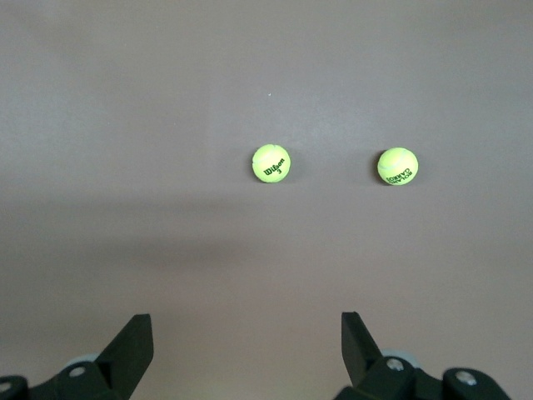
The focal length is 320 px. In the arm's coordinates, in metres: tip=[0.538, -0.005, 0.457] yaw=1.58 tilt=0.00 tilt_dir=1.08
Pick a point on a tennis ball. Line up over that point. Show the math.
Tennis ball: at (271, 162)
Spot straight below the gripper: (259, 204)
Gap right in the picture ≈ 0.022 m
Gap up in the picture ≈ 0.080 m
Picture right, in the arm's axes = (cos(yaw), sin(yaw)) = (cos(1.58), sin(1.58)) = (-0.009, 1.000)
Picture up, in the arm's axes = (-sin(yaw), cos(yaw)) = (-1.000, -0.009)
Move = gap right × picture right + gap up × picture up = 0.022 × (-0.009, 1.000) + 0.080 × (-1.000, -0.009) = (-0.080, 0.021) m
Goal = tip + move = (0.538, -0.005) + (-0.080, 0.021) = (0.458, 0.016) m
Distance to move = √((-0.080)² + 0.021²) = 0.083 m
Lined up to begin with (within 0.02 m)? 0.083 ≥ 0.02, so no
